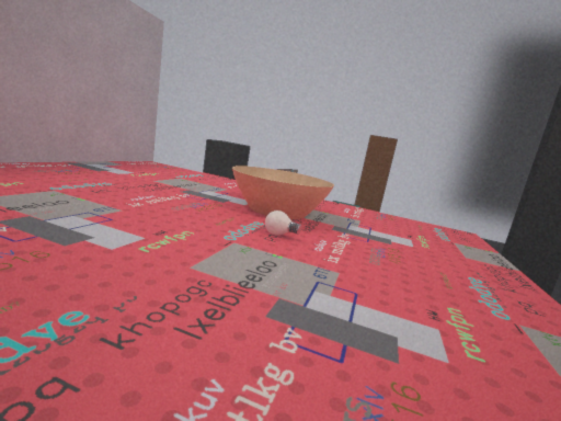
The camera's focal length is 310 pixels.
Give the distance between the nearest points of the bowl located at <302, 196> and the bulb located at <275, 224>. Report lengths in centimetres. approx. 4.9 centimetres
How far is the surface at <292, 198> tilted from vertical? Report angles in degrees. approx. 30 degrees
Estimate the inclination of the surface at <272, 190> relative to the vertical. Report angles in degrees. approx. 26 degrees
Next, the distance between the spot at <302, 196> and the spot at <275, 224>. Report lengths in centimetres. approx. 9.2 centimetres
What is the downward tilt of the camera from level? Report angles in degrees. approx. 13 degrees
